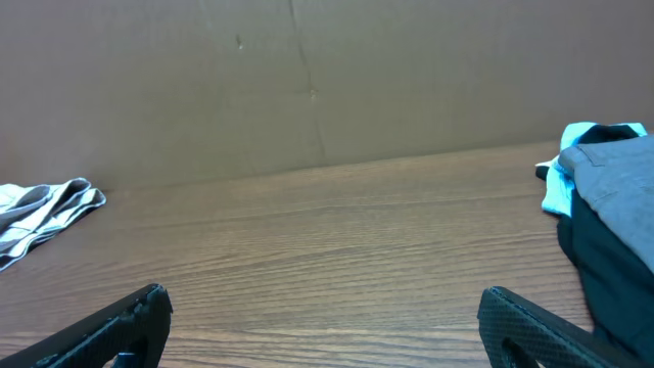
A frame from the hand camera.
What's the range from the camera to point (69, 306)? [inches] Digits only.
16.1
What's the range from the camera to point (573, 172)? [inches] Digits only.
15.7
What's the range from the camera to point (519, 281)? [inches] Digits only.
12.5
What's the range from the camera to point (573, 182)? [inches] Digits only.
16.2
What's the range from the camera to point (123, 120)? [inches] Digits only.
25.6
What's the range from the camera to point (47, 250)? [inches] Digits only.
21.6
